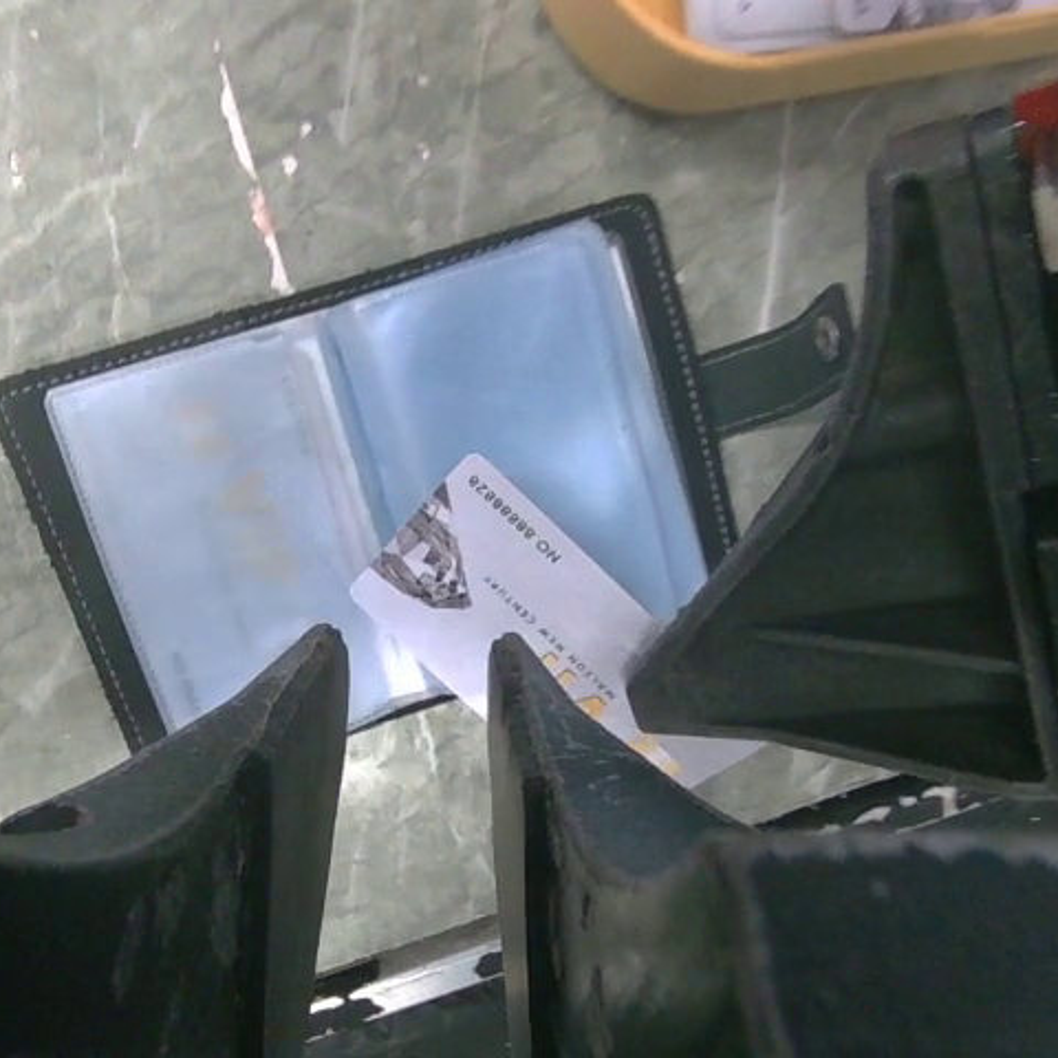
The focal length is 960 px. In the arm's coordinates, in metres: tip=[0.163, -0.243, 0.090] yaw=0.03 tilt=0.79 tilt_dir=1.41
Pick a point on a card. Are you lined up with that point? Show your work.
Card: pixel (481, 574)
Where the gripper would land if lowered vertically: (369, 571)
Gap right in the image: about 0.025 m
Gap up in the image: about 0.000 m
Image right, in the arm's axes = (cos(yaw), sin(yaw)) = (cos(0.03), sin(0.03)) = (1.000, 0.030)
Image up, in the arm's axes = (-sin(yaw), cos(yaw)) = (-0.030, 1.000)
Move = gap right * image right + gap up * image up = 0.025 * (1.000, 0.030) + 0.000 * (-0.030, 1.000) = (0.025, 0.001) m
Goal = tip + move = (0.163, -0.243) + (0.025, 0.001) = (0.188, -0.242) m
Length of the move = sqrt(0.025^2 + 0.001^2) = 0.025 m
Lined up (within 0.02 m)? 0.025 >= 0.02, so no
